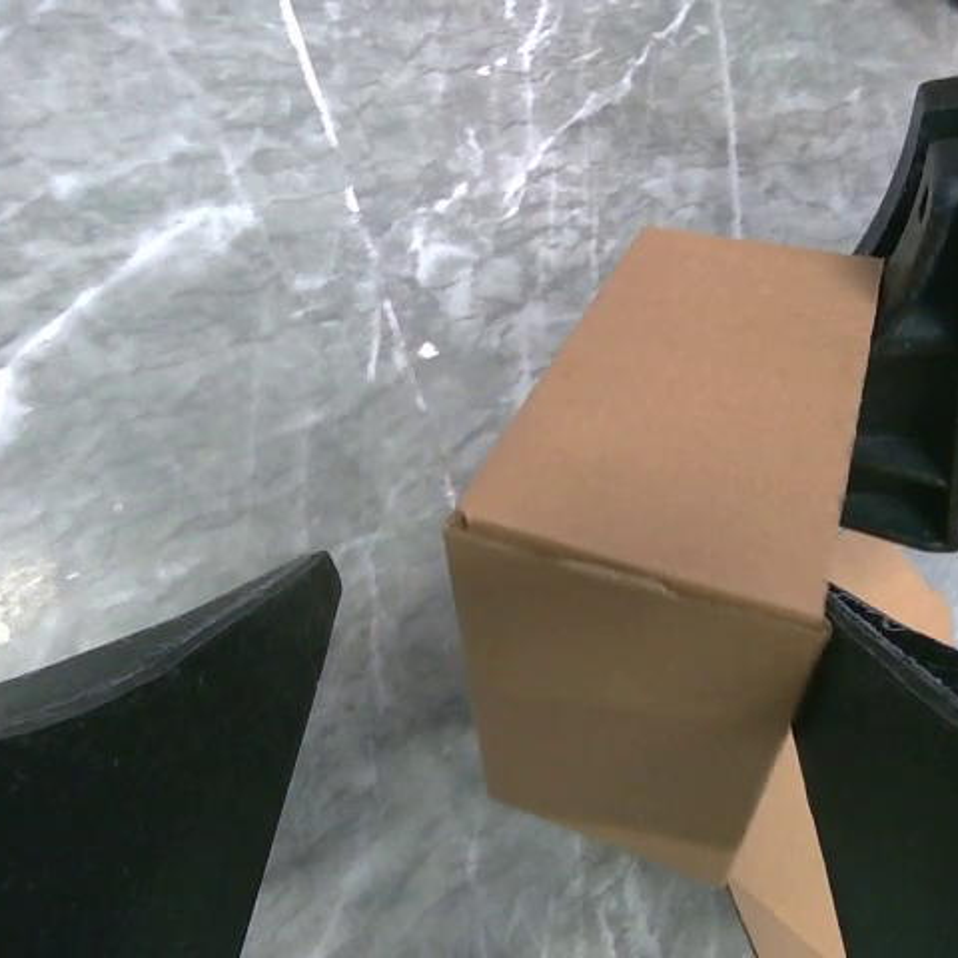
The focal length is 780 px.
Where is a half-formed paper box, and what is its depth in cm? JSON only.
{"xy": [645, 499], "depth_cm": 12.3}
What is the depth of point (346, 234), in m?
0.258
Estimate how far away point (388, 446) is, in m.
0.250
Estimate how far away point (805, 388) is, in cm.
14.3
